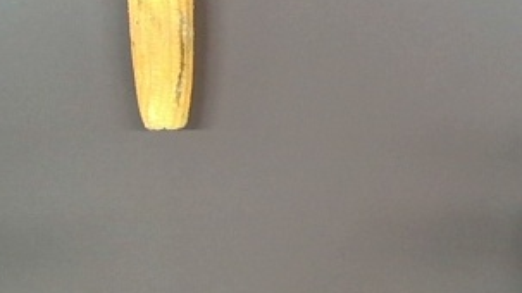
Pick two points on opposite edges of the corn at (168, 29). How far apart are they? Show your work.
Actual size ≈ 4.7 cm
Edge pixels: (130, 31), (192, 29)
Apparent size = √((192 - 130)² + (31 - 29)²) = 62 px
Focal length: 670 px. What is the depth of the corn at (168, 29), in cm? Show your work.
Distance = focal length × actual size / apparent size = 670 × 4.7 / 62 = 50.8 cm
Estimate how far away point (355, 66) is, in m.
0.557
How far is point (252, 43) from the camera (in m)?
0.553
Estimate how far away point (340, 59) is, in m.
0.556
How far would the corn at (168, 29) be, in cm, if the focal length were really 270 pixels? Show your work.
Distance = focal length × actual size / apparent size = 270 × 4.7 / 62 = 20.5 cm
